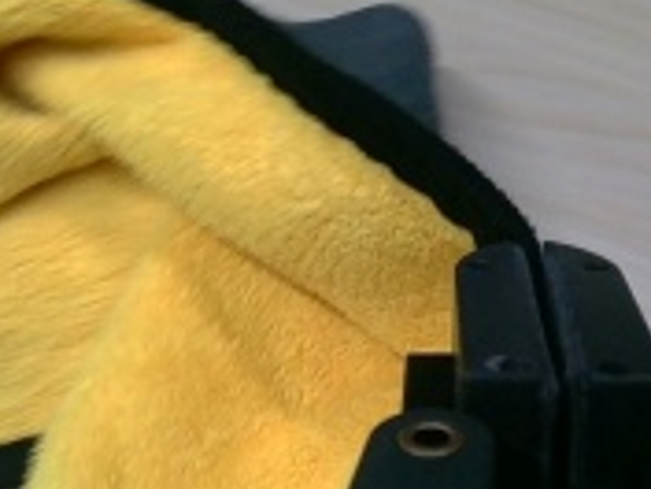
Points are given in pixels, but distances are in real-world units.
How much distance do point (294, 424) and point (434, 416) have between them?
104 millimetres

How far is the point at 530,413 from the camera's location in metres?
0.07

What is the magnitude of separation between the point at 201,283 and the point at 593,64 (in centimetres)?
15.2

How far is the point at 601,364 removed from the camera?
2.88 inches

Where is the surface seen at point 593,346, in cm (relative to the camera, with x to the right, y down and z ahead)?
(2.6, 1.0, 7.6)

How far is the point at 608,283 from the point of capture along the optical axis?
3.53 inches

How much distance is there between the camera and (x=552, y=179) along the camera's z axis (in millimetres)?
230

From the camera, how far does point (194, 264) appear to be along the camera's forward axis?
0.19m

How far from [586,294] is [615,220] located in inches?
5.46

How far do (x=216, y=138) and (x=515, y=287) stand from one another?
0.10 metres

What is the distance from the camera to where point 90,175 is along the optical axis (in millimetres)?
209

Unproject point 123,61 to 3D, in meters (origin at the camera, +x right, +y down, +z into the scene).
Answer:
(-0.045, -0.042, 0.193)

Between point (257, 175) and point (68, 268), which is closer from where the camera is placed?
point (257, 175)

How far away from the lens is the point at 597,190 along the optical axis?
22.4cm

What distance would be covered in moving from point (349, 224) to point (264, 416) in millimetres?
47

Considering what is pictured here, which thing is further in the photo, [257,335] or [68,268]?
[68,268]

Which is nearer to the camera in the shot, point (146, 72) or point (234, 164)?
point (234, 164)

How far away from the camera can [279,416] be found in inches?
6.86

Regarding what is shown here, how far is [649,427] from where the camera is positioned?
0.232 feet

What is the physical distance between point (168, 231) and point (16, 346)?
0.05 meters

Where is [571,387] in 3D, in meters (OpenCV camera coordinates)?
(0.023, 0.014, 0.074)
